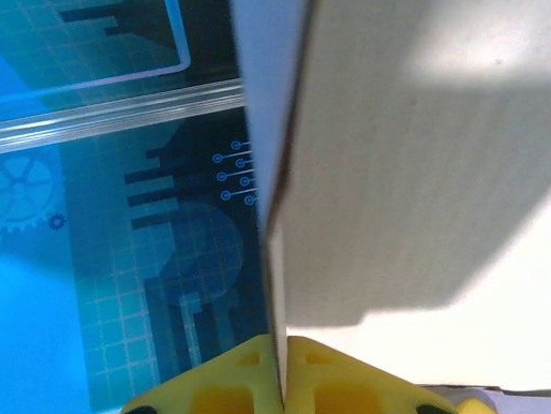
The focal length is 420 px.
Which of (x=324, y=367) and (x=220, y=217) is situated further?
(x=220, y=217)

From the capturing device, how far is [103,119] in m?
0.77

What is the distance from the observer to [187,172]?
0.77m

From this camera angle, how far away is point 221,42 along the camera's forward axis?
26.93 inches

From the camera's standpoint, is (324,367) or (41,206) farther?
(41,206)

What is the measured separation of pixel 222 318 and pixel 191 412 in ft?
2.15

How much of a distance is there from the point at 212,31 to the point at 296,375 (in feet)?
2.18

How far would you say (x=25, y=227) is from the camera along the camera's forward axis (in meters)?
0.72

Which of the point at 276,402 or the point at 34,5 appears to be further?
the point at 34,5

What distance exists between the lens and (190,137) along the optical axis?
2.583 ft

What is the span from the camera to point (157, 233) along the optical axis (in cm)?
73.3

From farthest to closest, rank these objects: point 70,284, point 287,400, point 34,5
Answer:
point 70,284 > point 34,5 > point 287,400

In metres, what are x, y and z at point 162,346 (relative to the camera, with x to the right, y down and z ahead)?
(-0.183, 0.227, 0.680)

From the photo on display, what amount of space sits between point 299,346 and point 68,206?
75.2 centimetres

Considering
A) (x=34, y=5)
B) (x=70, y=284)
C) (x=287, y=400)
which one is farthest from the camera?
(x=70, y=284)

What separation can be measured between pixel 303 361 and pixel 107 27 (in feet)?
2.11

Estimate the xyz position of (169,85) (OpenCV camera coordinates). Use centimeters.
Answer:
(-19.1, -22.0, 75.9)

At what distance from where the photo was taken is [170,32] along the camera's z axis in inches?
25.05

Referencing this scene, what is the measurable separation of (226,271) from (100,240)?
22.5 centimetres

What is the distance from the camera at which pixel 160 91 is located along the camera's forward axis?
30.33 inches

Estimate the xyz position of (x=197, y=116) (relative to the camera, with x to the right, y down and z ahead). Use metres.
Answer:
(-0.148, -0.173, 0.802)

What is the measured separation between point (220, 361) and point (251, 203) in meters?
0.68

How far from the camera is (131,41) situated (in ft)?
2.08
